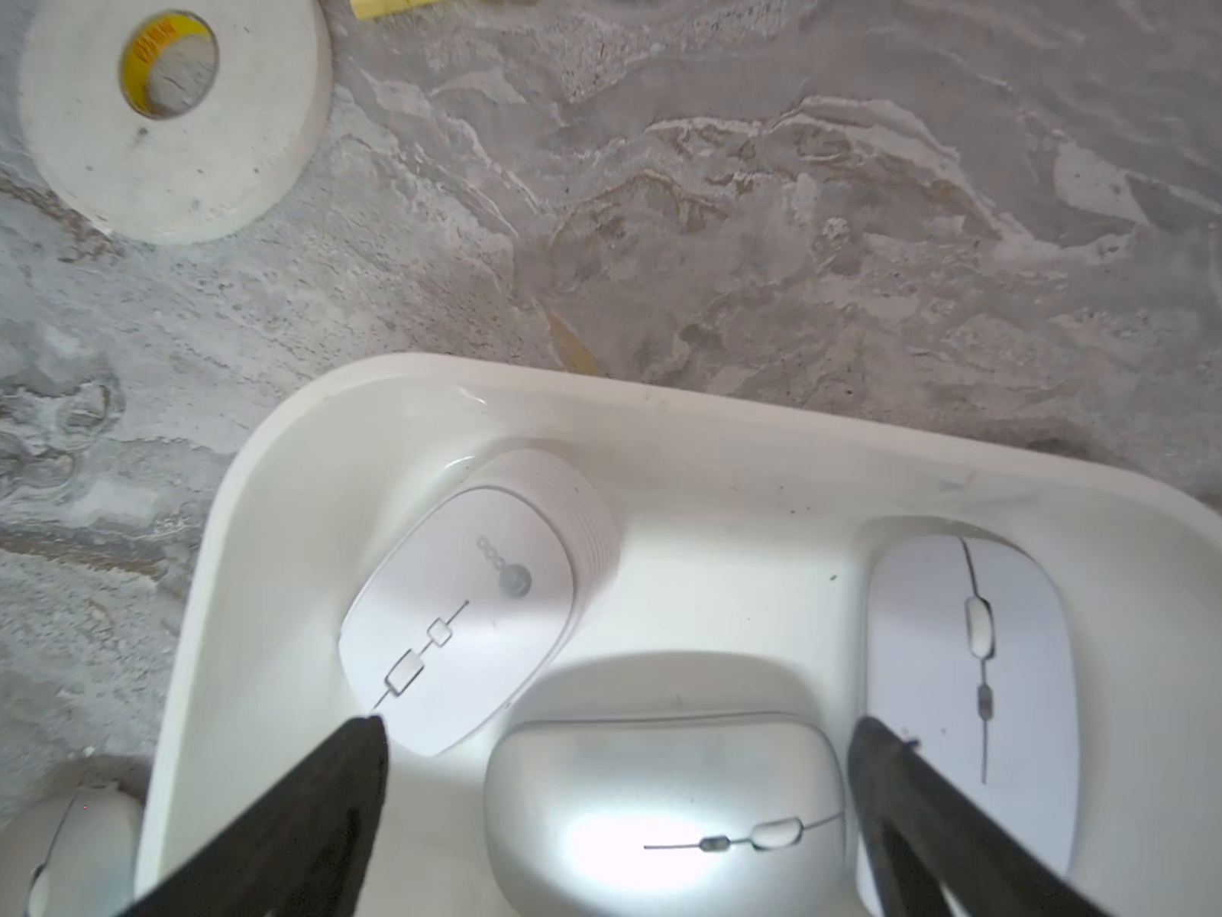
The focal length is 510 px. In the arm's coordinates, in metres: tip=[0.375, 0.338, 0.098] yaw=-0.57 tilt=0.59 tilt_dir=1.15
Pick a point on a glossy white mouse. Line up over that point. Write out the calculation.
Glossy white mouse: pixel (470, 606)
Where the gripper would land: (642, 640)
Gap right in the image ≈ -0.049 m
Gap up in the image ≈ 0.014 m
Image right, in the arm's axes = (cos(yaw), sin(yaw)) = (cos(-0.57), sin(-0.57)) = (0.842, -0.540)
Image up, in the arm's axes = (-sin(yaw), cos(yaw)) = (0.540, 0.842)
Move = gap right × image right + gap up × image up = -0.049 × (0.842, -0.540) + 0.014 × (0.540, 0.842) = (-0.034, 0.038) m
Goal = tip + move = (0.375, 0.338) + (-0.034, 0.038) = (0.341, 0.376) m
Distance to move = √((-0.034)² + 0.038²) = 0.051 m
Lined up before moving (within 0.02 m)? 0.051 ≥ 0.02, so no
